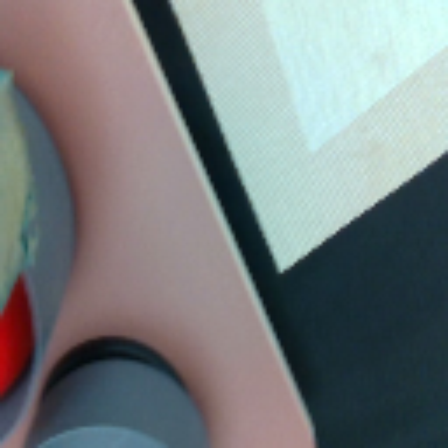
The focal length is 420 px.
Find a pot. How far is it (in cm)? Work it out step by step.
Pixel: (113, 393)
Endpoints: (47, 393), (187, 393)
Size in pixels = 187 − 47 = 140 px
Physical size ≈ 8.4 cm
Distance = focal length × physical size ÷ size in pixels = 420 × 8.4 ÷ 140 = 25.2 cm
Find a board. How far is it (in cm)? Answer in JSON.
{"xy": [176, 211], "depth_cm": 25.3}
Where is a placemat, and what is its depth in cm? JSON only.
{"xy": [334, 89], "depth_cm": 23.2}
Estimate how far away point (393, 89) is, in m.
0.23
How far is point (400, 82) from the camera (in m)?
0.23
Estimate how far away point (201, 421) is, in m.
0.28
